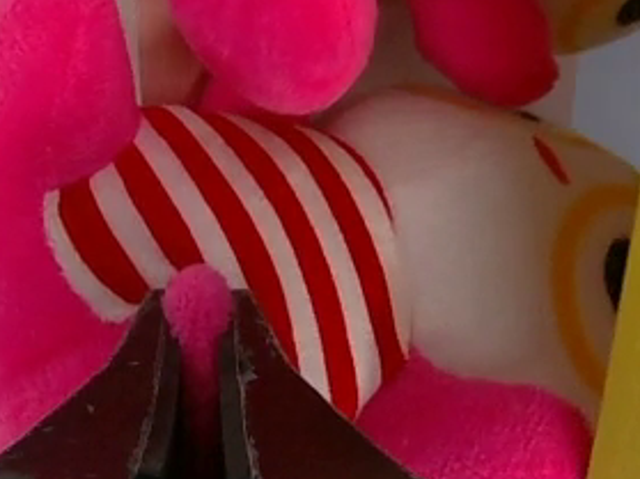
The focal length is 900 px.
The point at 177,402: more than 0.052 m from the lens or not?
Yep.

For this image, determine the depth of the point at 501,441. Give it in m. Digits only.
0.176

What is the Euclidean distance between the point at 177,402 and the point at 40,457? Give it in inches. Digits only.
0.9

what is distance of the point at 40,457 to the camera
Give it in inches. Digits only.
3.2

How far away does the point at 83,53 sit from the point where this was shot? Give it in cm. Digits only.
15.1

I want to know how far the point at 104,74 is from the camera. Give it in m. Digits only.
0.154

